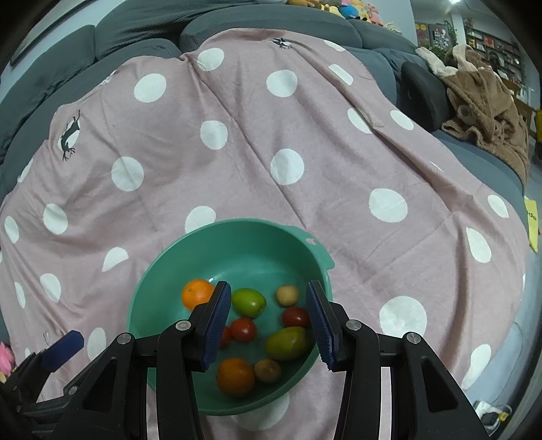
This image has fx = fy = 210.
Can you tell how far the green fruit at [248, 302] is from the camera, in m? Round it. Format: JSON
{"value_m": 0.21}
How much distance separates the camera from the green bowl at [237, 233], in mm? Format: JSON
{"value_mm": 249}
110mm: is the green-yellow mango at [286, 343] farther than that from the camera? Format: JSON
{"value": true}
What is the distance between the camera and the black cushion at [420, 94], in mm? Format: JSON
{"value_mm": 506}
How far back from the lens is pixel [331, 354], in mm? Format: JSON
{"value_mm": 67}
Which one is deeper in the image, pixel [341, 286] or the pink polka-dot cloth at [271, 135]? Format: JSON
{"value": "pink polka-dot cloth at [271, 135]"}
